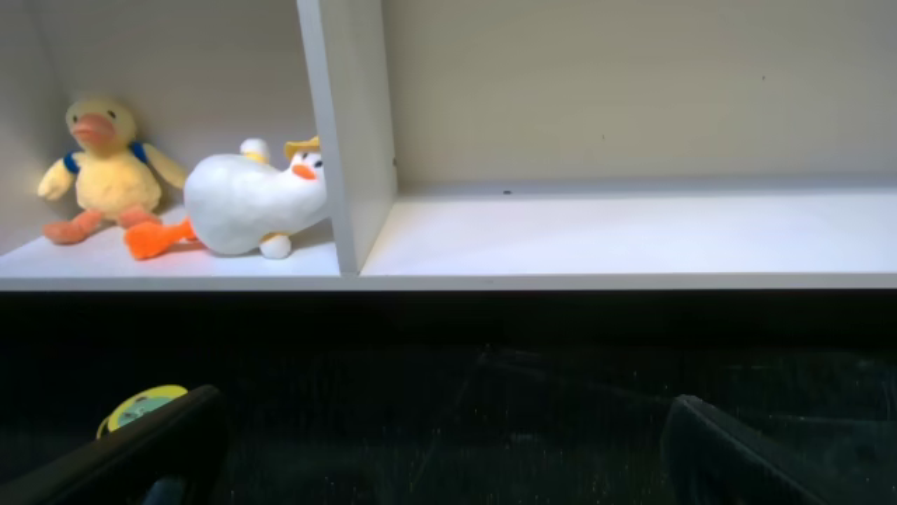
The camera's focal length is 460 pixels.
To line the gripper up with the divider at (344, 133), it needs to move 0.09 m left.
The side offset from the fingertips to the white duck at (254, 204) works out to 0.17 m left.
The axial distance from the jaws to the white duck at (254, 204) is 0.24 m.
